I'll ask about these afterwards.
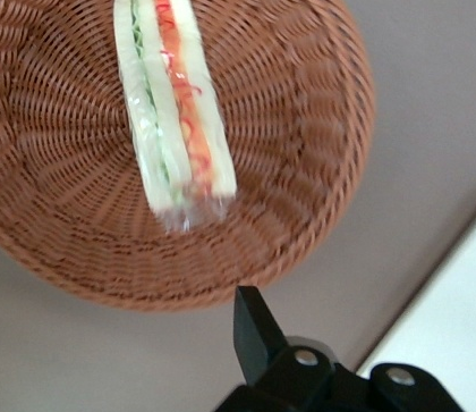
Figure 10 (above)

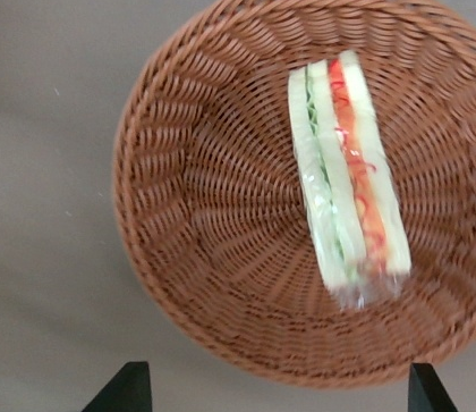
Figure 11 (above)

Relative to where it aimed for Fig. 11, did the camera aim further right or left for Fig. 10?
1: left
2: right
2

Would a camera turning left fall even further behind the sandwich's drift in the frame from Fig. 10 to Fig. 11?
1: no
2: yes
2

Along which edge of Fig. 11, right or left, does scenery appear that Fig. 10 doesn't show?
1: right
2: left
2

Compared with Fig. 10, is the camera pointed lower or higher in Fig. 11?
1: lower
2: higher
2

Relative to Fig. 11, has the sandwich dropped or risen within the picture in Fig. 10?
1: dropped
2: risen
2

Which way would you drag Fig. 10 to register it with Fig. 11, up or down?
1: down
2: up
1

